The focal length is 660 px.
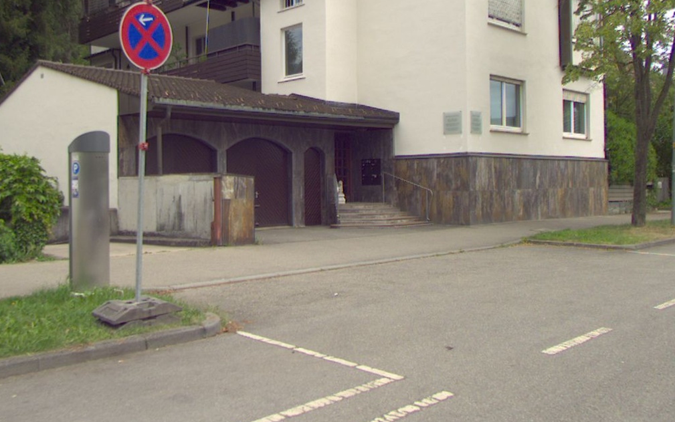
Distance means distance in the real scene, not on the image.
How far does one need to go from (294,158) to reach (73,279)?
12853 millimetres

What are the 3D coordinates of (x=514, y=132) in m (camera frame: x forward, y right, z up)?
(21.18, 5.31, 2.34)

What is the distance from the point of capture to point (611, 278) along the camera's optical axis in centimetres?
1086

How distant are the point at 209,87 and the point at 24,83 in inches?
218

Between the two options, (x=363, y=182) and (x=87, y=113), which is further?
(x=363, y=182)

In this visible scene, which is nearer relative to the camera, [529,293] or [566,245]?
[529,293]

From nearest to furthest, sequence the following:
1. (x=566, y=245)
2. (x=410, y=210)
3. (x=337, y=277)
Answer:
1. (x=337, y=277)
2. (x=566, y=245)
3. (x=410, y=210)

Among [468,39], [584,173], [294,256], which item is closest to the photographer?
[294,256]

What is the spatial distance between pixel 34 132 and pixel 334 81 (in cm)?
922

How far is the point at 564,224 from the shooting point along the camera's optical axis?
20518 mm

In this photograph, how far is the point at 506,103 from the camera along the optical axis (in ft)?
69.2

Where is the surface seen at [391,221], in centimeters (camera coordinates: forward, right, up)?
(1914, 148, -27)

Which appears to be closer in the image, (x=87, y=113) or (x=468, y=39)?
(x=87, y=113)

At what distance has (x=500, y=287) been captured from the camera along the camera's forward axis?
9.53 m

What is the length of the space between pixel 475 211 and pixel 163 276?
11850 mm

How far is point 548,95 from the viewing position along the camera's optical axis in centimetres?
2282

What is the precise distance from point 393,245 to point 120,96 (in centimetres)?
712

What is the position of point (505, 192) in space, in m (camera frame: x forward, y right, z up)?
(20.51, 4.87, 0.53)

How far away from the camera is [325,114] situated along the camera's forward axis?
18230mm

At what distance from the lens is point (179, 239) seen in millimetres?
12969

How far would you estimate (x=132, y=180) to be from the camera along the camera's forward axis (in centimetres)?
1478

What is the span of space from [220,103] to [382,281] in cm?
753

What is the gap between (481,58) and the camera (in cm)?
1966
